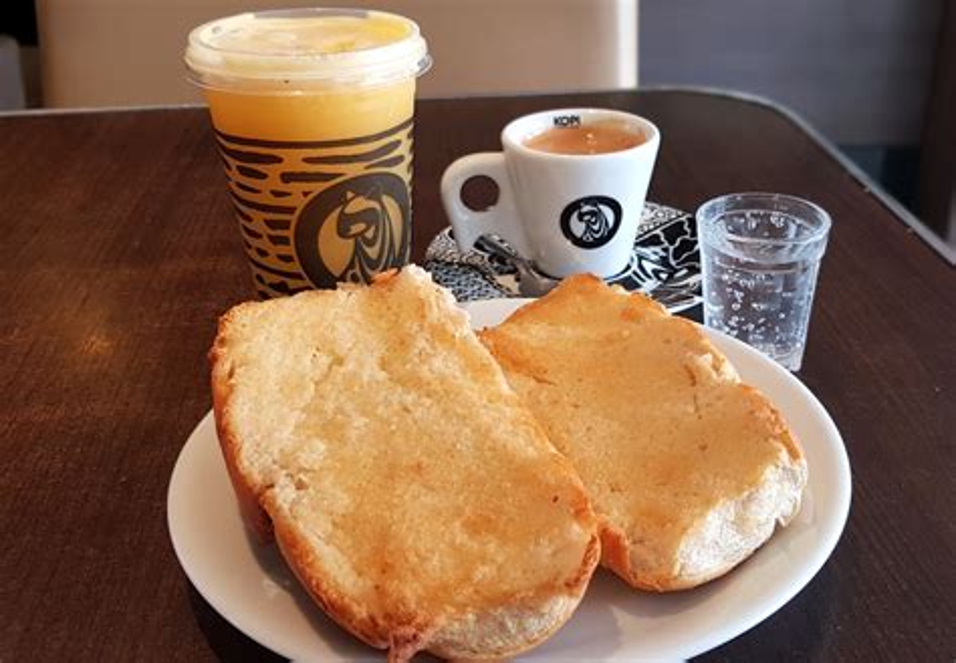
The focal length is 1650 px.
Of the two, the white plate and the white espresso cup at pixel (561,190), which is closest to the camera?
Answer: The white plate.
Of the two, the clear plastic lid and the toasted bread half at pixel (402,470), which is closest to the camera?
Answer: The toasted bread half.
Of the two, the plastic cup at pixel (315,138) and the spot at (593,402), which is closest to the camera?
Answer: The spot at (593,402).
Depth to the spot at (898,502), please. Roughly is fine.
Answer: 0.53 m.
